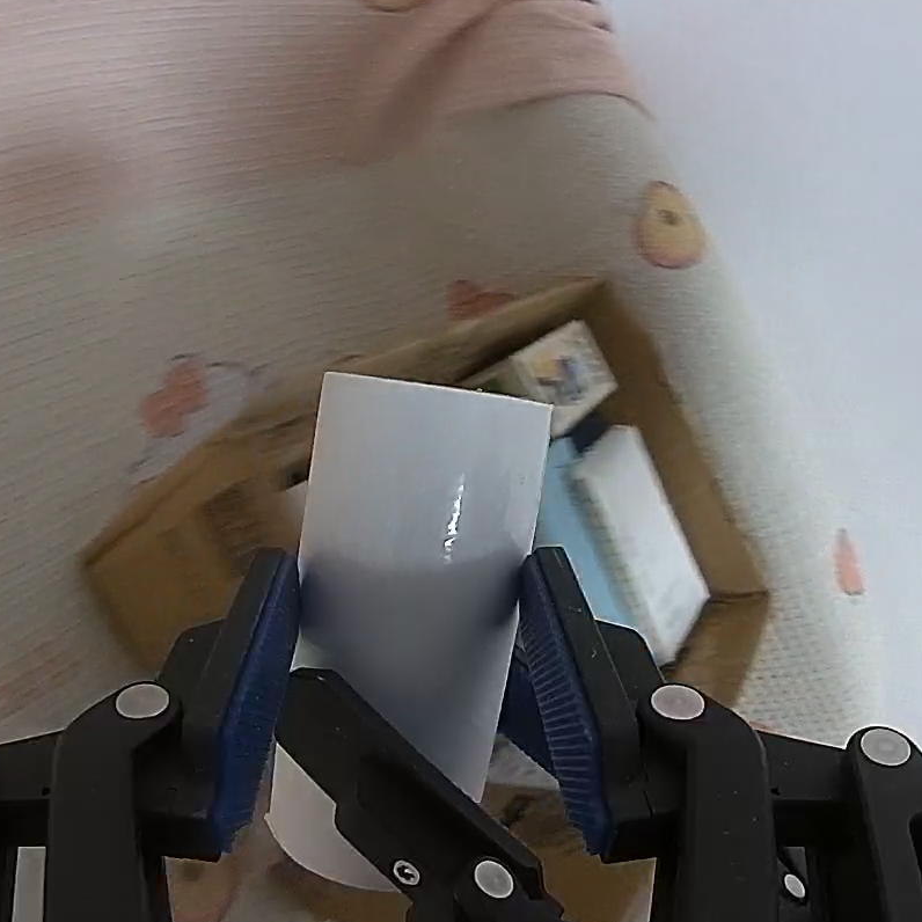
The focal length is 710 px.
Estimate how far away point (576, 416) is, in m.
0.37
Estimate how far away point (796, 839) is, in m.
0.06
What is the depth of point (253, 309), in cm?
44.7
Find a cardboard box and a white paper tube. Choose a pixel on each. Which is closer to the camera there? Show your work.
Cardboard box: at (167, 563), depth ≈ 25.0 cm
White paper tube: at (424, 484), depth ≈ 10.9 cm
Depths: 10.9 < 25.0
Answer: white paper tube
